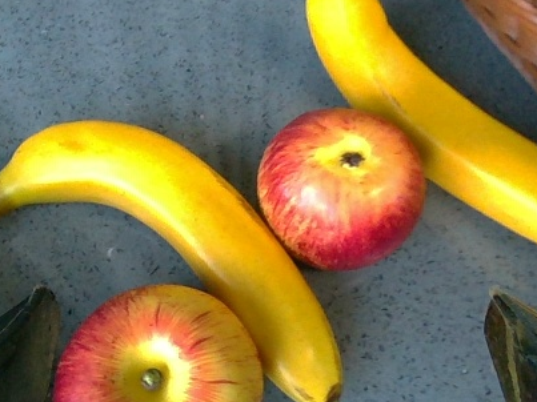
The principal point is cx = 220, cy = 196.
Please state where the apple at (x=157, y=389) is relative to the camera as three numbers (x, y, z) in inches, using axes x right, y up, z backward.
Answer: (-0.8, -2.5, -6.9)
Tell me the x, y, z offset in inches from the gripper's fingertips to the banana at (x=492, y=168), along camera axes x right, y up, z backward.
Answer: (4.4, 1.3, -5.3)
